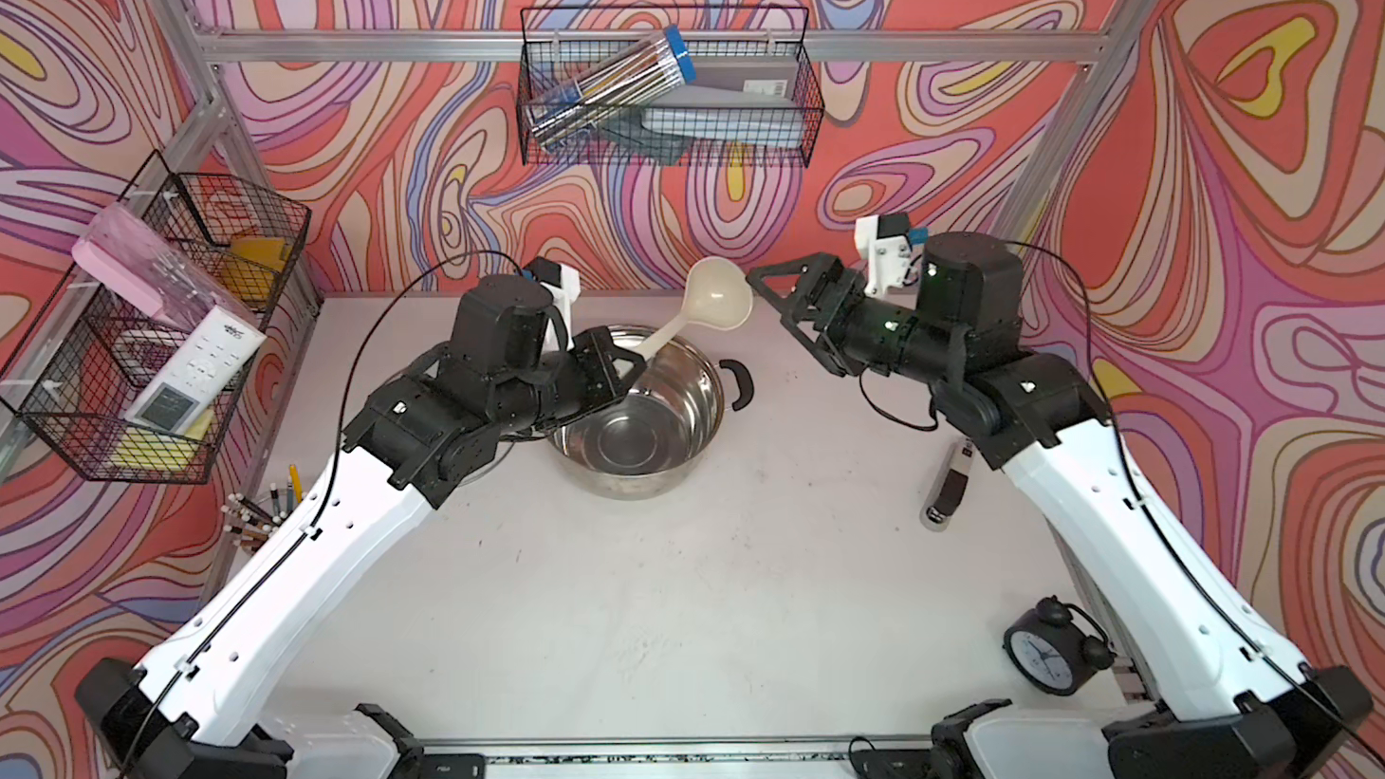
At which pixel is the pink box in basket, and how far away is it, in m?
(118, 242), 0.752 m
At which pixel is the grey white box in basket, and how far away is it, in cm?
(750, 99), 90.0 cm
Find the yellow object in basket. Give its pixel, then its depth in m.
(250, 264), 0.792 m
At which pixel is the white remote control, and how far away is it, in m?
(211, 355), 0.693 m
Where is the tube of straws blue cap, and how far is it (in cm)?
(661, 64), 78.9 cm
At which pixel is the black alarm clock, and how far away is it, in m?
(1027, 639), 0.813 m
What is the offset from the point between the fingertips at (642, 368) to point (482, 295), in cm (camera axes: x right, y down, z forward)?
-12.2, -5.4, -19.0
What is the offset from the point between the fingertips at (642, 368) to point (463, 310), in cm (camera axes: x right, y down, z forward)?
-13.5, -4.3, -19.2
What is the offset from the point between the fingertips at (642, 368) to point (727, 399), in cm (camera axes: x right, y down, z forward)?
12.6, 4.6, 26.3
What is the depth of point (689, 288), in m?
0.82
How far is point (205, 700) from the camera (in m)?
0.39
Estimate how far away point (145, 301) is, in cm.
68.4
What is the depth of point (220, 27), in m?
0.89
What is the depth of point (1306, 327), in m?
0.67
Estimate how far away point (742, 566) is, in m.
0.92
